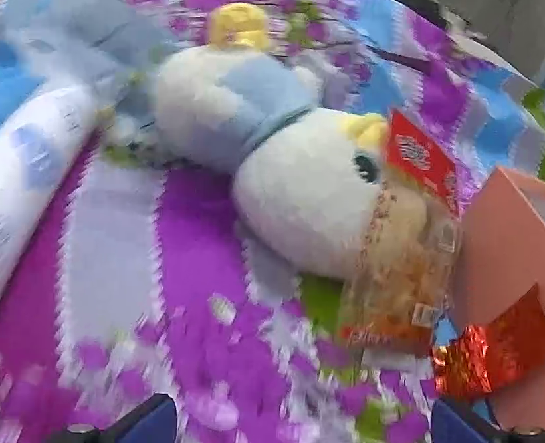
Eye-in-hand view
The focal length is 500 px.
Question: What is the depth value of the point at (22, 281) (cm)?
Answer: 26.3 centimeters.

Question: Find the distance between the point at (89, 171) and the camera. Answer in cm.
Answer: 35.9 centimeters.

Question: Taking 30 centimeters as the threshold, is the point at (97, 406) beyond it from the camera?
Answer: No.

Question: depth of the point at (133, 112)
Answer in cm.
Answer: 38.8 centimeters.

Question: Of the two, the point at (365, 316) and the point at (53, 282), which is closest to the camera?
Answer: The point at (53, 282).

Question: Looking at this photo, what's the depth of the point at (143, 134) (cm)?
Answer: 38.9 centimeters.

Question: Estimate the distance that separates the point at (22, 281) and the point at (97, 406). Answer in cm.
Answer: 9.5 centimeters.

Question: How far does the point at (133, 112) sit from the point at (143, 134) (cm)?
Answer: 2.1 centimeters.

